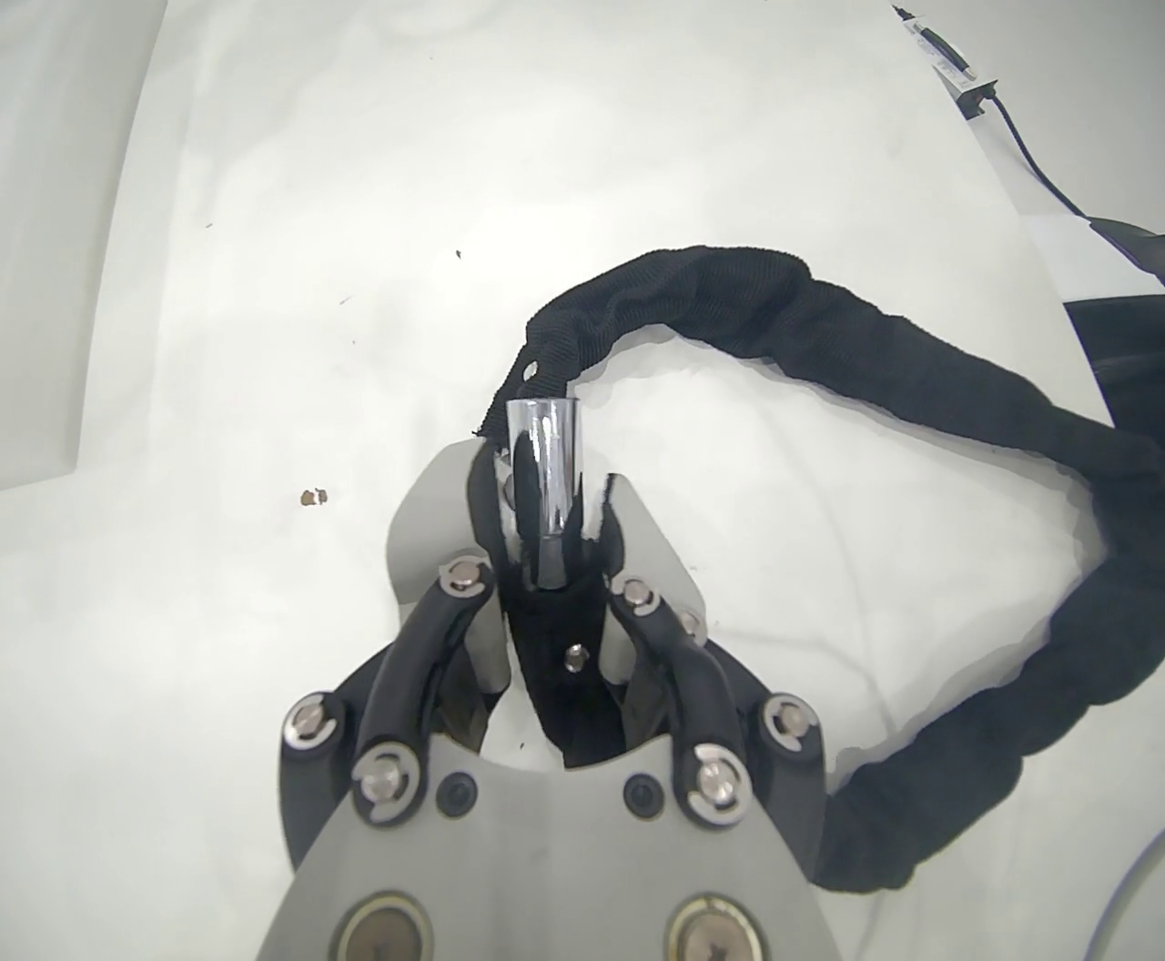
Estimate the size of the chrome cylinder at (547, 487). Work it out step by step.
Physical size ≈ 4.9 cm
Opposite edges: (542, 399), (553, 589)
Size in the image = √((553 - 542)² + (589 - 399)²) = 190 px
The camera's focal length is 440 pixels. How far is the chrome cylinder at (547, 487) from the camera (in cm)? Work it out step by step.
Distance = focal length · physical size / size in the image = 440 · 4.9 / 190 = 11.3 cm
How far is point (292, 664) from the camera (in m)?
0.136
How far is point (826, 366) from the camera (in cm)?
14.0
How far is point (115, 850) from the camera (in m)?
0.125
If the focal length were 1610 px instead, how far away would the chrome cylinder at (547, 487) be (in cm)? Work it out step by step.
Distance = focal length · physical size / size in the image = 1610 · 4.9 / 190 = 41.5 cm
